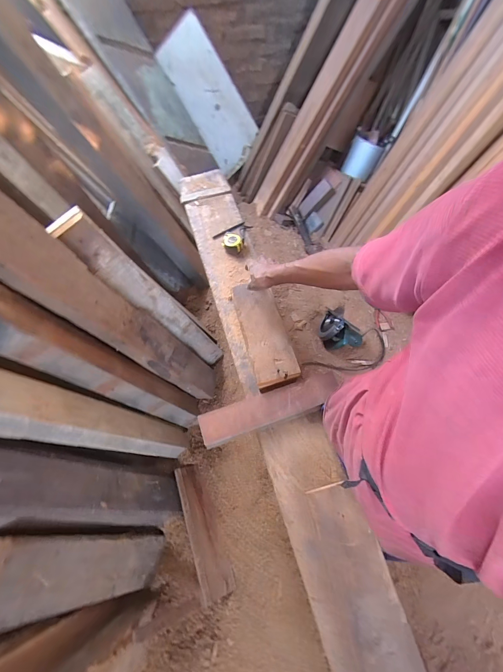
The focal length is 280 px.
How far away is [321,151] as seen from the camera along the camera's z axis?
70.16 inches

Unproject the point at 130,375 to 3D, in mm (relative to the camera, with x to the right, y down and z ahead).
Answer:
(-371, 120, 851)

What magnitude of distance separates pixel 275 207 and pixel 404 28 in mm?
1137

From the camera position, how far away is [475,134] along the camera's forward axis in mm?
1084

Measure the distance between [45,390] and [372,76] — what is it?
2.06 meters

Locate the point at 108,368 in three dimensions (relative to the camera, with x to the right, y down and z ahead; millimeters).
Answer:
(-386, 87, 751)

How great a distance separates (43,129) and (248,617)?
1583 mm

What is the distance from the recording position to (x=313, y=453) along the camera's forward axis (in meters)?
0.69

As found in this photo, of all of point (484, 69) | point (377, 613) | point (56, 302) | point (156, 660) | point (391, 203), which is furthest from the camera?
point (391, 203)

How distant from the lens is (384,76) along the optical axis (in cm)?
161.4

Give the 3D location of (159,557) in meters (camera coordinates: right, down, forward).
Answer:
(-0.289, 0.698, 0.882)

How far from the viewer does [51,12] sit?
96.0 centimetres

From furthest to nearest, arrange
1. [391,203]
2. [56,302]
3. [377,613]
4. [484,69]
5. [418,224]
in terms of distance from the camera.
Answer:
[391,203] > [484,69] > [56,302] > [377,613] > [418,224]

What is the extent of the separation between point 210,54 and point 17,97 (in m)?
0.81

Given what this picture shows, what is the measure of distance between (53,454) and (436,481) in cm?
76.0

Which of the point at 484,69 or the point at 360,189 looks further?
the point at 360,189

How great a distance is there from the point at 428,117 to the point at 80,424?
5.698 ft

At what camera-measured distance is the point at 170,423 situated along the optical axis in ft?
3.56

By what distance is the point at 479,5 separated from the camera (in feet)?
3.95

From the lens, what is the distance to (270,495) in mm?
962

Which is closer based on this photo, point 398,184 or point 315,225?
point 398,184

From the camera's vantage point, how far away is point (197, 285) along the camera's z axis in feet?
4.78
